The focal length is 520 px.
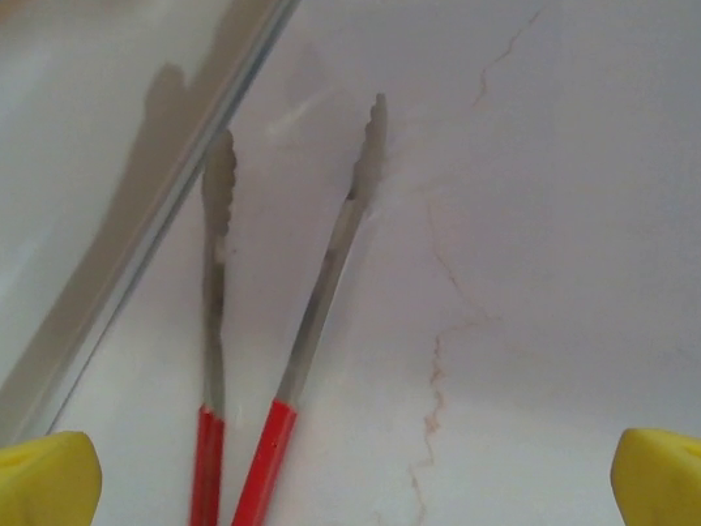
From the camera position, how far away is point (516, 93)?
319 mm

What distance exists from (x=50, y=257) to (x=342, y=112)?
23.0 centimetres

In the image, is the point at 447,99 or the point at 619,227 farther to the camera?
the point at 447,99

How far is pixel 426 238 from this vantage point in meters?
0.280

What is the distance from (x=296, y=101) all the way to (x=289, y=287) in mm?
163

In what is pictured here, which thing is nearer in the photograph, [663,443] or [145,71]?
[663,443]

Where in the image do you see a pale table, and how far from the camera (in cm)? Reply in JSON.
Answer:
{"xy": [580, 216], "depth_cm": 26.0}

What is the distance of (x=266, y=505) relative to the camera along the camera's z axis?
0.729ft

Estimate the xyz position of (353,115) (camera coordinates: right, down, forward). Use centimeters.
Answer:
(0.2, -10.1, 35.4)

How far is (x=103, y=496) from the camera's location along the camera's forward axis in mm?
257

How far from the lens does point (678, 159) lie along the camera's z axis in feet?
0.854

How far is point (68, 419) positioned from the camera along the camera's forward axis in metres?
0.297

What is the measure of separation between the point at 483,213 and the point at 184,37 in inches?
13.10

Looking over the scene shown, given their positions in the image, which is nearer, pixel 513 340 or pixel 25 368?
pixel 513 340

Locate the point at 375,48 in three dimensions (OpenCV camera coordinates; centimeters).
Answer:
(1.9, -16.2, 38.8)

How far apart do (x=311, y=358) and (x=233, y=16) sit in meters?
0.402

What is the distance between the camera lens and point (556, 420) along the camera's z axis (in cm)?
21.1

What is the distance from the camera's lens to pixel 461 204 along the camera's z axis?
286 millimetres
